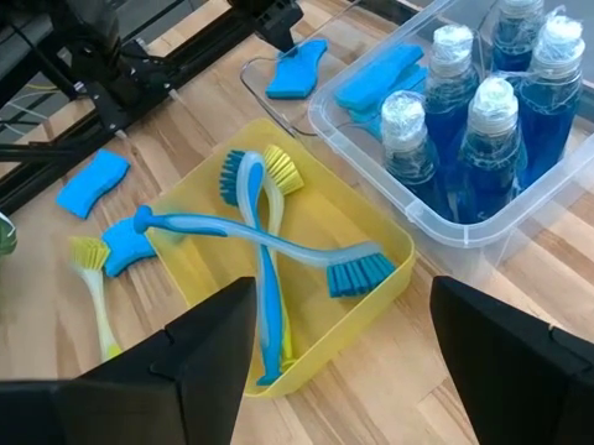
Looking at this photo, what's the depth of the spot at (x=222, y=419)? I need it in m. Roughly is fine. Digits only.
0.08

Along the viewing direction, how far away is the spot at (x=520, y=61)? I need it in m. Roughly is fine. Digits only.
0.32

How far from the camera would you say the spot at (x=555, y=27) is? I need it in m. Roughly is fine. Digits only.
0.25

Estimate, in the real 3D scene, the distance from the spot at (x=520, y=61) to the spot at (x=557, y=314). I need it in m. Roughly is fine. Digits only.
0.21

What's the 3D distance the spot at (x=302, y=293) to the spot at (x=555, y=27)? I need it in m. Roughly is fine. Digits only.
0.30

